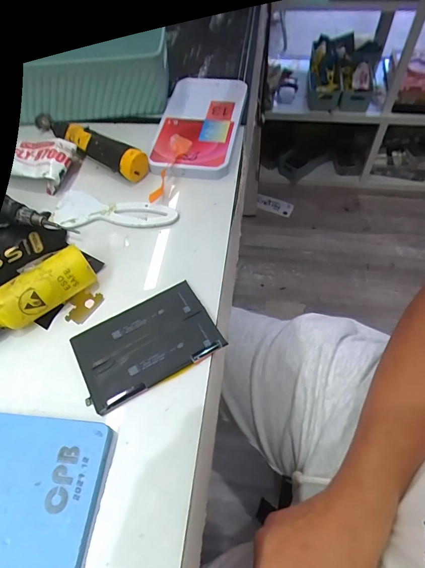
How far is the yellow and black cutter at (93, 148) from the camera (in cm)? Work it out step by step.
Edges: (40, 114), (146, 176)
True size across the view ≈ 13.8 cm
Size in the image = √((146 − 40)² + (176 − 114)²) = 123 px
Focal length ≈ 360 px
Depth = focal length × true size / size in the image = 360 × 13.8 / 123 = 40.4 cm
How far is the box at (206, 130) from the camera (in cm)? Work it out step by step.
Edges: (212, 78), (187, 176)
True size across the view ≈ 11.9 cm
Size in the image = √((212 − 187)² + (176 − 78)²) = 101 px
Depth = focal length × true size / size in the image = 360 × 11.9 / 101 = 42.4 cm
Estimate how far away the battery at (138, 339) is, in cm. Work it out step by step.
Edges: (86, 405), (218, 330)
True size across the view ≈ 11.9 cm
Size in the image = √((218 − 86)² + (405 − 330)²) = 152 px
Depth = focal length × true size / size in the image = 360 × 11.9 / 152 = 28.2 cm
